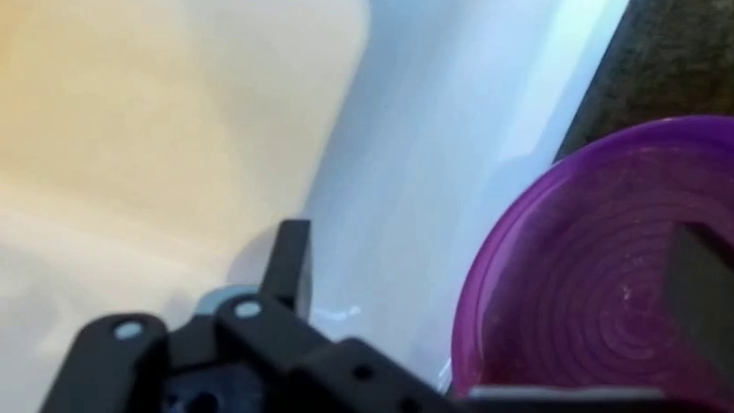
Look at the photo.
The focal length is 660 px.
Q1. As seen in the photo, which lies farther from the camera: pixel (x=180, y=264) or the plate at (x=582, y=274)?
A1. pixel (x=180, y=264)

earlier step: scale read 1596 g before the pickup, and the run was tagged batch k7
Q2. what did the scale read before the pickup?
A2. 1596 g

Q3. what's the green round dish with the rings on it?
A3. the round dish with rings isn't green, it's purple.

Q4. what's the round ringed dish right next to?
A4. a white tub or basin

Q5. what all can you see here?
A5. purple dish, white tub or basin, dark speckled surface, black gripper

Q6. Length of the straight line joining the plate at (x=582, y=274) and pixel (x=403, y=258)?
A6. approx. 5.9 inches

